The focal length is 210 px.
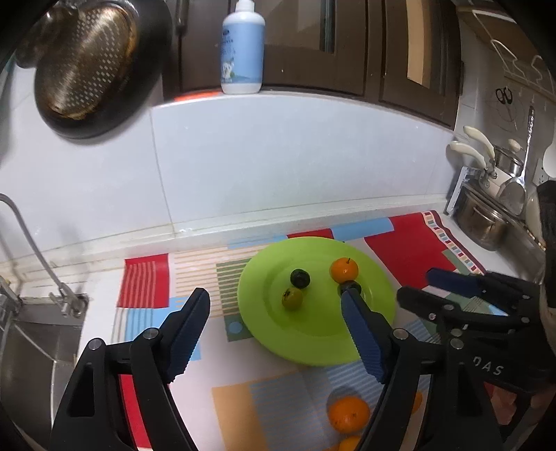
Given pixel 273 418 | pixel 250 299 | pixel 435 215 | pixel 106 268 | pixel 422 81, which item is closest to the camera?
pixel 273 418

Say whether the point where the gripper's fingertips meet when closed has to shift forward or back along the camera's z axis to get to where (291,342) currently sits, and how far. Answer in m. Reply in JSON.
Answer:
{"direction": "forward", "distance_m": 0.093}

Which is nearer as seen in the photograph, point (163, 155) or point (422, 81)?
point (163, 155)

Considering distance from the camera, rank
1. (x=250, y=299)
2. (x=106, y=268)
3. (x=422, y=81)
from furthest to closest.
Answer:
(x=422, y=81)
(x=106, y=268)
(x=250, y=299)

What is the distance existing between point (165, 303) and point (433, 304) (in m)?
0.313

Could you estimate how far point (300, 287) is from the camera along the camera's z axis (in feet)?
0.950

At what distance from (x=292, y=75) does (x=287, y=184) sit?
19.6 centimetres

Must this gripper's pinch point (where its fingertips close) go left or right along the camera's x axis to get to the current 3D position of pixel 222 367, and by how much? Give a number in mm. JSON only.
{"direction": "left", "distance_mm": 60}

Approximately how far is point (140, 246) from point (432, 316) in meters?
0.387

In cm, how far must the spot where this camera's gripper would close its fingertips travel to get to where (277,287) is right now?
17.0

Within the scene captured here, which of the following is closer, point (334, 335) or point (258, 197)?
point (334, 335)

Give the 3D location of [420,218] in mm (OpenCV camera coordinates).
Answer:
(362, -42, 445)

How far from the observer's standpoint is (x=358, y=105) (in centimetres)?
28.1

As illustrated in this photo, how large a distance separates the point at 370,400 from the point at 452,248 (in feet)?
1.351

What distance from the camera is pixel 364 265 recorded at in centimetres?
31.8

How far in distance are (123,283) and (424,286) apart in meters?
0.500

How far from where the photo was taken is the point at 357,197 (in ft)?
1.310

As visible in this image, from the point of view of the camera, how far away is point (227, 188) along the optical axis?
1.030 ft

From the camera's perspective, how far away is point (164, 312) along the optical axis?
0.255 meters

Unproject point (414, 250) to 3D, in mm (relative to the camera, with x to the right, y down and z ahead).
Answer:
(285, 31, 371)

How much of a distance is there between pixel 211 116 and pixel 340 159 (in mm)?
220

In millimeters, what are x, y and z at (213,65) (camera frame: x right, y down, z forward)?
(-96, -262, 241)

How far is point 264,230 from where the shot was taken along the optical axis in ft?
1.185

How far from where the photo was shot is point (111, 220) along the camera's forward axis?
276 mm

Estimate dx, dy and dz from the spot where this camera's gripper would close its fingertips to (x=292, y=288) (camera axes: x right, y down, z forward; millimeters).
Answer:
(22, 33, 136)

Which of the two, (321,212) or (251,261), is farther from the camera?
(321,212)

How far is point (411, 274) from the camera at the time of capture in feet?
1.058
